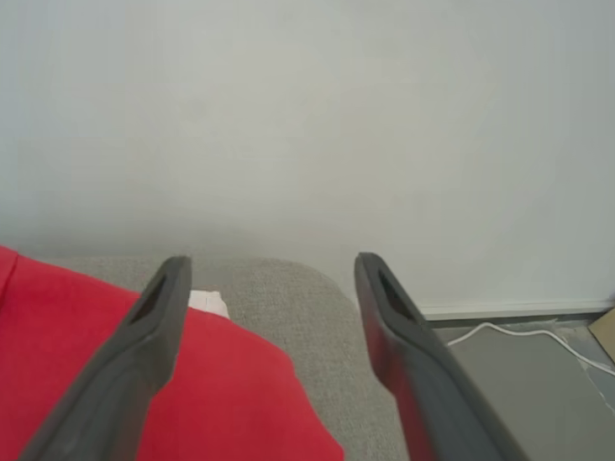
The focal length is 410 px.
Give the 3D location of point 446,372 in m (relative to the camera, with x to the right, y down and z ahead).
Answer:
(0.024, 0.024, 0.072)

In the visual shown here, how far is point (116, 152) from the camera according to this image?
37.7cm

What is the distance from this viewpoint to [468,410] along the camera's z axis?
66mm

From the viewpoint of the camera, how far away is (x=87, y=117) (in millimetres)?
340

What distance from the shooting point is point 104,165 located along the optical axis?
382mm

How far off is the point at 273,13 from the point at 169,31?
0.083 meters

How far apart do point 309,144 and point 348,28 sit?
0.126 m

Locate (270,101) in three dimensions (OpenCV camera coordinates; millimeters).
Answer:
(-35, -122, 386)

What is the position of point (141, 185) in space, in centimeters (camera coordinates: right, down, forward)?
(-17.1, -4.6, 41.9)

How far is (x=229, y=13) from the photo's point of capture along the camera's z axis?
31.2cm

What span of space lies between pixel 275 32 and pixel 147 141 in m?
0.153

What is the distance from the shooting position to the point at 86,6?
0.902 ft

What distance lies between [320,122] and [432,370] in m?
0.376

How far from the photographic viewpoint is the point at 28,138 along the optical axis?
0.336 metres

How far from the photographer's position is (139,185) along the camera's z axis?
418mm

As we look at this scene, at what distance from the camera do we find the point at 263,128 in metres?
0.410
